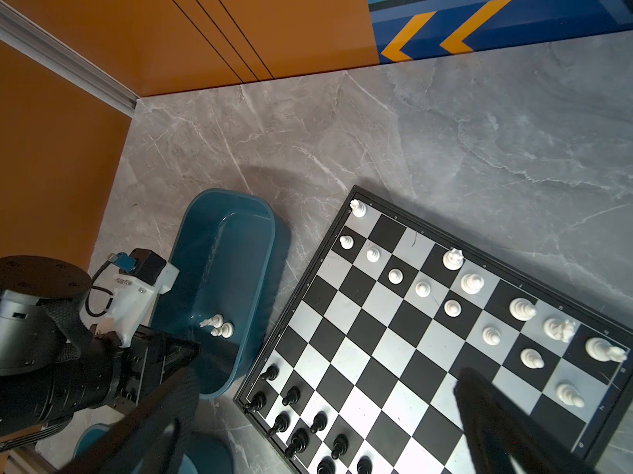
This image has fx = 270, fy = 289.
- Lining up with the glossy black pawn near (340, 441) — what's the left/right and up/down move for the gripper? A rough figure will do. Answer in a sentence.
- It needs 2 cm right and 24 cm down.
- The black plastic chessmen near (293, 394) — how much sideways and how much up or down to line up? A rough figure will do. Answer in a sentence.
- Move 4 cm left and 22 cm down.
- Give the horizontal offset in the image from the fingertips to the board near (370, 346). A rough figure will do. Answer in a sentence.
- It comes to 5 cm right.
- what's the forward distance to the black plastic chessmen near (293, 394) from the fingertips along the gripper's pointing direction
A rough figure will do. Tell me briefly.
- Around 14 cm to go.
- How far does the arm still need to advance before the fingertips are even with the glossy black pawn near (340, 441)? A rough figure will do. Tell me briefly.
- Around 10 cm to go.
- How far in front of the tool tip does the board sit along the gripper's pointing direction, ignoring sideways offset? A rough figure will do. Tell me briefly.
- 16 cm more.
